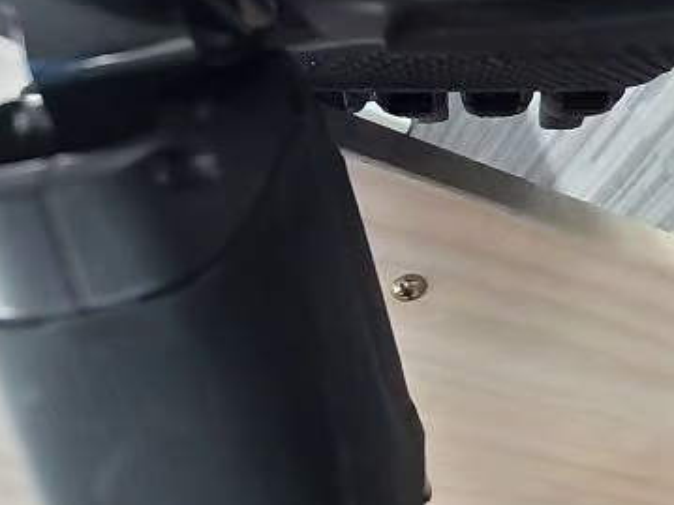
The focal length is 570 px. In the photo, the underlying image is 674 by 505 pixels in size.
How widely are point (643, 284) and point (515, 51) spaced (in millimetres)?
102

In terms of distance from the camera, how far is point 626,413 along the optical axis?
0.173m

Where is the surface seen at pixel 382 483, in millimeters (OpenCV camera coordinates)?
(5, 26, 66)

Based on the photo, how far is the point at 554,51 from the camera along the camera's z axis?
6.5 centimetres

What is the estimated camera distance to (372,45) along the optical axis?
0.062 meters

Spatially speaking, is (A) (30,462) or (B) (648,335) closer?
(A) (30,462)

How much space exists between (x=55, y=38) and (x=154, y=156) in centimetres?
1.7

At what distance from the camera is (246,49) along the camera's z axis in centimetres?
6.0

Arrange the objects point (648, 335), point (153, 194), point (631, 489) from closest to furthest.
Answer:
point (153, 194) < point (648, 335) < point (631, 489)

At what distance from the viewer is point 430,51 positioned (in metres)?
0.064

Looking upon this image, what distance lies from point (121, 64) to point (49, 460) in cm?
3.7

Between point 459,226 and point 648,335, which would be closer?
point 459,226

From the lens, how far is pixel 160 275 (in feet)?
0.164

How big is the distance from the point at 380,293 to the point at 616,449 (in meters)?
0.151

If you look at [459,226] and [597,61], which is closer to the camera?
[597,61]

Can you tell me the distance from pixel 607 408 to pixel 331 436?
144 mm

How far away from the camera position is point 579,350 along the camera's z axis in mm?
155

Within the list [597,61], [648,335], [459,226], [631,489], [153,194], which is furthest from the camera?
[631,489]

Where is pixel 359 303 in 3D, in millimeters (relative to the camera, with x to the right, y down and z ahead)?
(3, 6, 68)

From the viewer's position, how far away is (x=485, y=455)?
18.4 cm

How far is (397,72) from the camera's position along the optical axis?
7.5 centimetres

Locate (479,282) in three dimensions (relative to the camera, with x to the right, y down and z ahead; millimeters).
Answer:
(36, 8, 139)

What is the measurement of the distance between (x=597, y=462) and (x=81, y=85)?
0.195m
